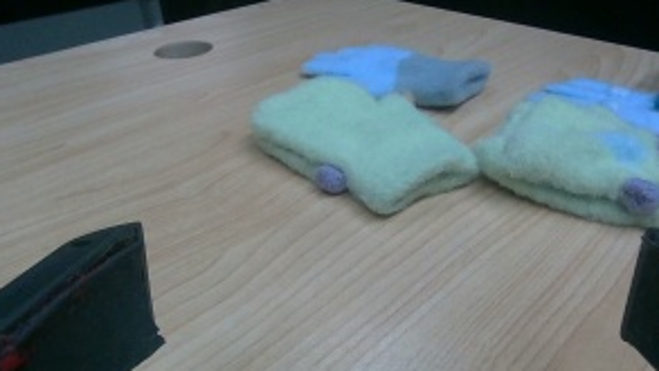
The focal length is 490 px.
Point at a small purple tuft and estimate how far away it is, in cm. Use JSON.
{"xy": [642, 192], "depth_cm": 19.9}
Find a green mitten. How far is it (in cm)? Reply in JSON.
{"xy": [356, 142], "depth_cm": 23.6}
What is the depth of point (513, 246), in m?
0.200
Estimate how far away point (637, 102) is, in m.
0.280
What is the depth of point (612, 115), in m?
0.240
